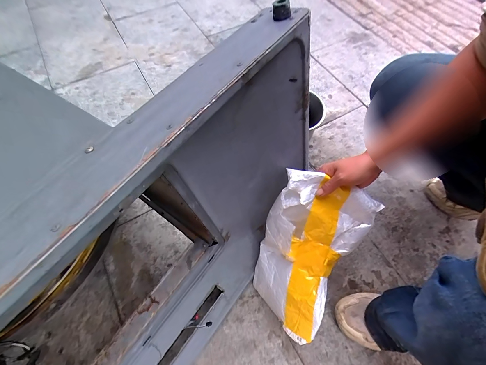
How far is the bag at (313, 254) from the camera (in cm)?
45.6
